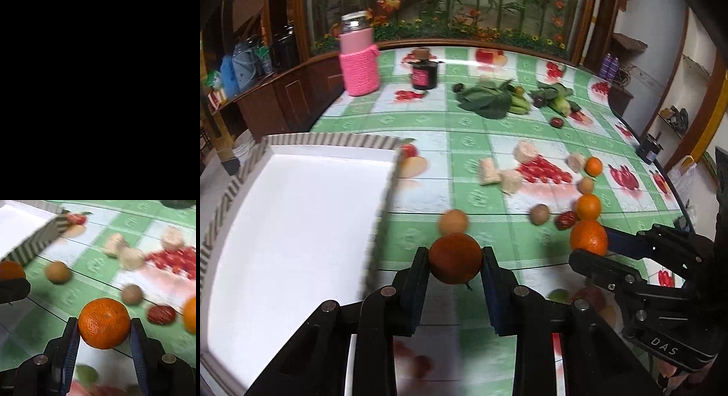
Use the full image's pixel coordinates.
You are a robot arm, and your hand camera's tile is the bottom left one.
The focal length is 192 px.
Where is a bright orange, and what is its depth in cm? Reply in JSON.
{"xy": [104, 323], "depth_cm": 10.3}
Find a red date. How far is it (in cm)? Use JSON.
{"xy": [161, 314], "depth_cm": 16.3}
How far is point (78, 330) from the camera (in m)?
0.11
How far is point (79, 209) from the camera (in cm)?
33.7
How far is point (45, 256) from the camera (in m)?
0.26
